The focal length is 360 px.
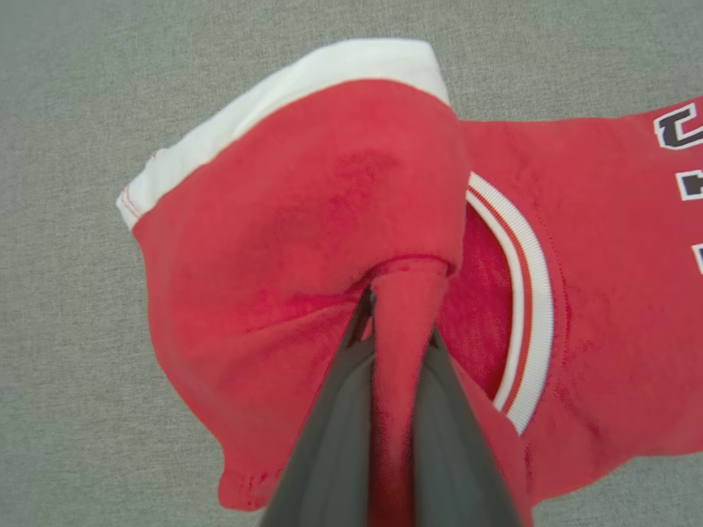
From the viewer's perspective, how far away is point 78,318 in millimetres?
209

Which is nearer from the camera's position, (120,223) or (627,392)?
(627,392)

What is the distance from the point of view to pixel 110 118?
0.726 feet

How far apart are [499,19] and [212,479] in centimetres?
29.5

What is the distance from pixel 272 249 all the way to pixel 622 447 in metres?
0.17

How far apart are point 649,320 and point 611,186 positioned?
0.06 metres

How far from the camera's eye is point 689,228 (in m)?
0.14

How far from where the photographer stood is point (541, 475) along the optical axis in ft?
0.48

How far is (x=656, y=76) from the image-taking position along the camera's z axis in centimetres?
17.7

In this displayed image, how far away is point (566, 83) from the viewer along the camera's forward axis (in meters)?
0.18

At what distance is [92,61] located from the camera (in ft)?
0.76

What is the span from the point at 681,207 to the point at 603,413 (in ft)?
0.32

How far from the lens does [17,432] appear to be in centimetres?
20.8

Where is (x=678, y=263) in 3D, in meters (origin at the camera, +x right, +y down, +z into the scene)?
(0.140, 0.000, 0.142)

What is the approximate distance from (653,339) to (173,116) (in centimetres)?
26.8

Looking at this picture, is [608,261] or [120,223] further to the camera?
[120,223]

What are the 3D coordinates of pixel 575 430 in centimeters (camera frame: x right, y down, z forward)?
(9.5, 7.1, 14.4)

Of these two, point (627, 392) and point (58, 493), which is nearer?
point (627, 392)

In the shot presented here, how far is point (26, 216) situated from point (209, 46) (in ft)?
0.49

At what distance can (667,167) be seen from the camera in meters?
0.15

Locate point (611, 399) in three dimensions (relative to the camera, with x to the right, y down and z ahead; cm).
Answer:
(10.7, 5.6, 14.0)
